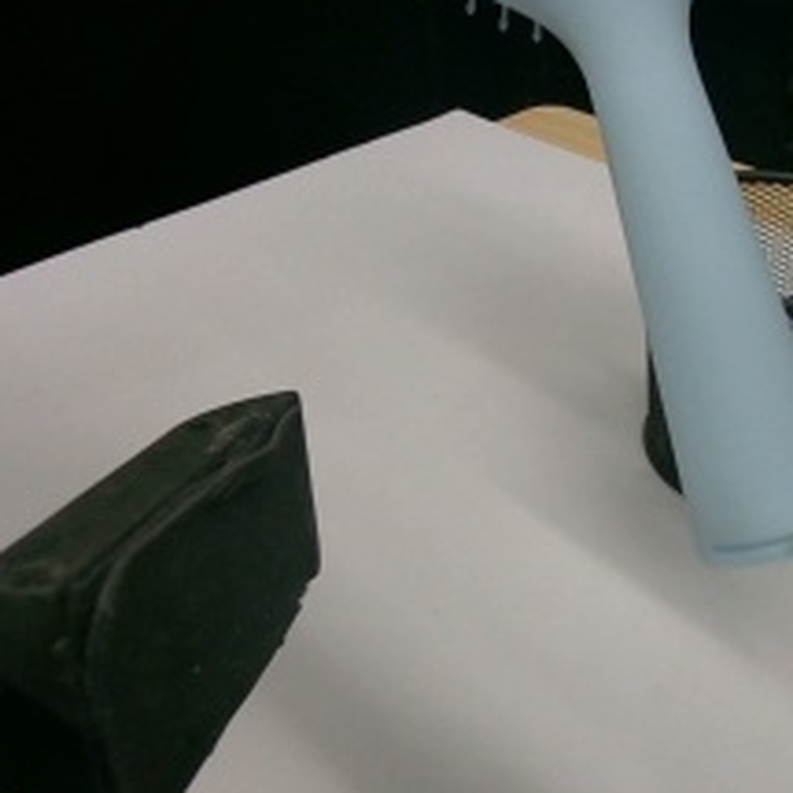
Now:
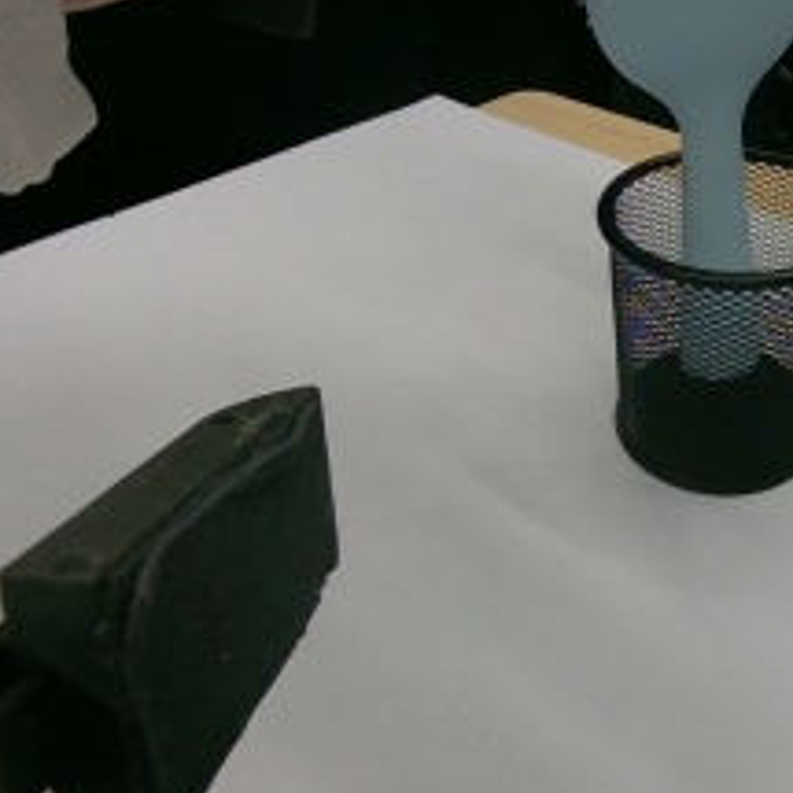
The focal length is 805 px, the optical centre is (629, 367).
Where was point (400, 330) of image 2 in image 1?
[426, 344]
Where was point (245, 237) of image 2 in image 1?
[271, 250]
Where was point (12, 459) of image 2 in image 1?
[48, 468]
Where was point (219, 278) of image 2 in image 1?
[247, 291]
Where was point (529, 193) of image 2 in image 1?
[551, 209]
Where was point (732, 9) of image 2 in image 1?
moved
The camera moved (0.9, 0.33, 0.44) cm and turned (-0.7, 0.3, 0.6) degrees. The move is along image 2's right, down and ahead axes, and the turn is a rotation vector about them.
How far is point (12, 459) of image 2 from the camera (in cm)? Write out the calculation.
Match in image 1: (48, 468)
Lens distortion: small
Corrected for the turn = (48, 468) rotated by (0.7, -0.3, -0.6) degrees = (43, 464)
Parallax in x = 43 - 12 = 31 px
Pixels from centre = 43 - 629 = -586 px
Depth = (focal length * move right - pixels from centre * move ahead) / parallax = (805 * 0.9 - (-586) * 0.44) / 31 = (724.5 - (-257.84)) / 31 = 982.34 / 31 = 31.7 cm
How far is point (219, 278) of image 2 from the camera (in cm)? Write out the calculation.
Match in image 1: (247, 291)
Lens distortion: small
Corrected for the turn = (247, 291) rotated by (0.7, -0.3, -0.6) degrees = (241, 285)
Parallax in x = 241 - 219 = 22 px
Pixels from centre = 241 - 629 = -388 px
Depth = (focal length * move right - pixels from centre * move ahead) / parallax = (805 * 0.9 - (-388) * 0.44) / 22 = (724.5 - (-170.72)) / 22 = 895.22 / 22 = 40.7 cm
